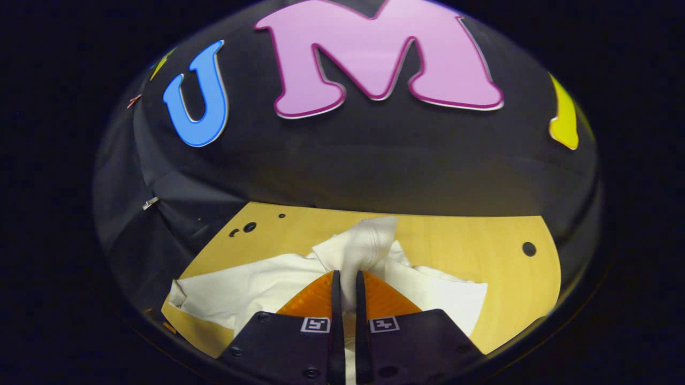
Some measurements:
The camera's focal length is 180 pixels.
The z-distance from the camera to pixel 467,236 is 33 centimetres.
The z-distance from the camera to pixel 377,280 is 11 centimetres.
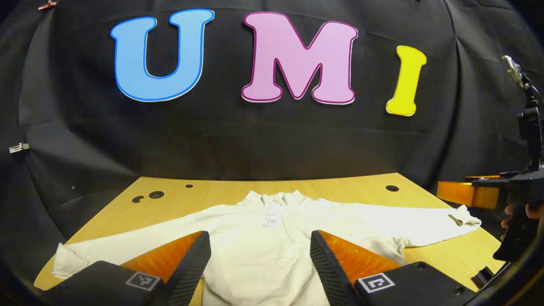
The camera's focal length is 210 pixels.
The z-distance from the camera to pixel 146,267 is 8 centimetres.
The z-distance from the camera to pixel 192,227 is 44 centimetres.
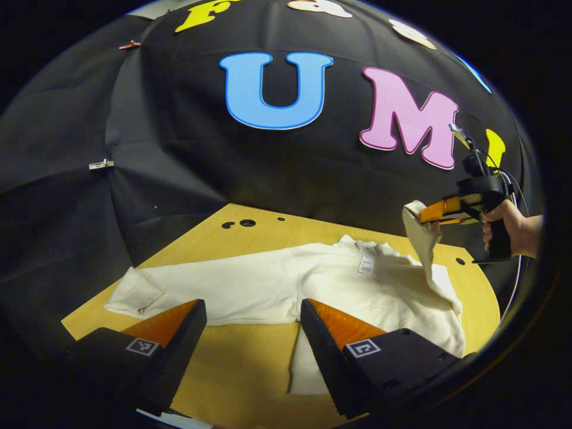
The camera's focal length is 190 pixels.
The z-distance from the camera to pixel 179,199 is 67 centimetres.
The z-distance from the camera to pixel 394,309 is 32 centimetres.
